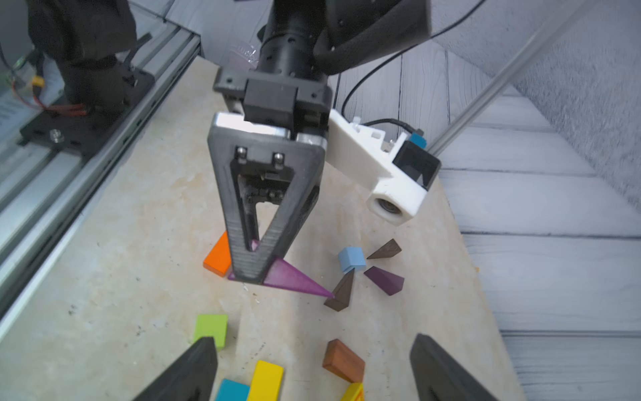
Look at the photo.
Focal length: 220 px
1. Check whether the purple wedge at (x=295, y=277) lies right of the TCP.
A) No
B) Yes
A
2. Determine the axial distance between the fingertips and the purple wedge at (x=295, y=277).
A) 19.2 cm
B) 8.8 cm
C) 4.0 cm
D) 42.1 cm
C
